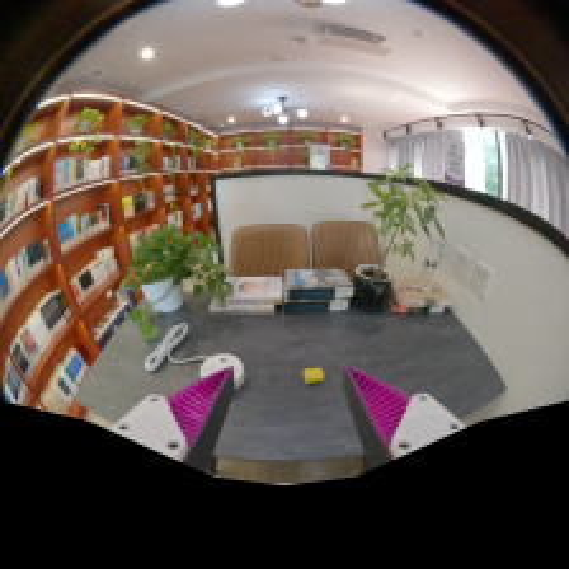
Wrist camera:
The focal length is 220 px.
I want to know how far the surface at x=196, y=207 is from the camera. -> 146.8 inches
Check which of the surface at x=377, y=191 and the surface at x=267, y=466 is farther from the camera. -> the surface at x=267, y=466
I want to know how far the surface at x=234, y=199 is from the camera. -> 62.2 inches
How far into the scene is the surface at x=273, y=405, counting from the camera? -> 15.9 inches
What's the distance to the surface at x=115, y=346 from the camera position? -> 20.5 inches
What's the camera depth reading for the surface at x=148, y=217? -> 91.2 inches
